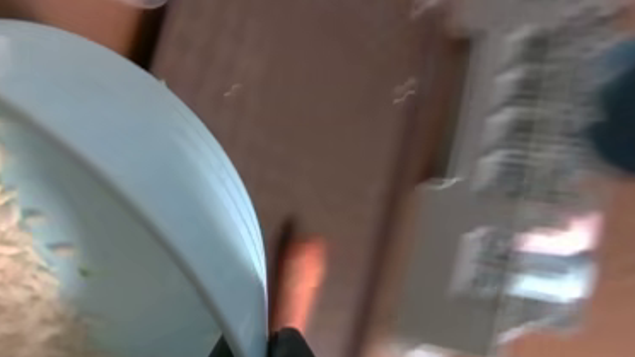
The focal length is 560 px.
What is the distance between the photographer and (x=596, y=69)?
0.817 meters

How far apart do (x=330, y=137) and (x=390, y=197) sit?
12.4 centimetres

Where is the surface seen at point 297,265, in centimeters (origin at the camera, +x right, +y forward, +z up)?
(-1.3, 35.5, -5.5)

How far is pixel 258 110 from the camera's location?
320mm

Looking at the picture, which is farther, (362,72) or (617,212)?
(617,212)

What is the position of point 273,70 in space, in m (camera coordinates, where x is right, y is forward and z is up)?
(-0.026, 0.327, 0.064)

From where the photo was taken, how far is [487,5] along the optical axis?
0.545 m

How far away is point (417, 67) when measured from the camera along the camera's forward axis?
0.503 metres

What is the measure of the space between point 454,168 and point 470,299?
11.9 centimetres

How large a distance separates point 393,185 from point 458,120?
9.9 centimetres

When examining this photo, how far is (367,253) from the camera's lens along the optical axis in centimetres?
47.7

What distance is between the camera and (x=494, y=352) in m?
0.492

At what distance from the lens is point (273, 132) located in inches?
13.26

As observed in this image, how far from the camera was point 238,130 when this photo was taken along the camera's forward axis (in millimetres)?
308

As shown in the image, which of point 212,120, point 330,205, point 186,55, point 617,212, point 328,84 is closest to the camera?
point 186,55

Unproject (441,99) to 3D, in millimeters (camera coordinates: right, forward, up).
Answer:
(120, 559, 78)

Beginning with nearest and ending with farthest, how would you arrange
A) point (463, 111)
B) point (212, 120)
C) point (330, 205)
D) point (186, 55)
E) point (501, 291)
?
point (186, 55)
point (212, 120)
point (330, 205)
point (501, 291)
point (463, 111)

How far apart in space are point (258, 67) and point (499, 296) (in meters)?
0.311

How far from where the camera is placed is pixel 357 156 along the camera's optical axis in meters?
0.435

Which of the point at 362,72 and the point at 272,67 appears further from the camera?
the point at 362,72

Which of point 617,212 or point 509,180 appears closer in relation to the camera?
point 509,180

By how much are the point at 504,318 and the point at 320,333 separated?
0.554 ft

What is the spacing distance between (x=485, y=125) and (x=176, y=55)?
34.7cm
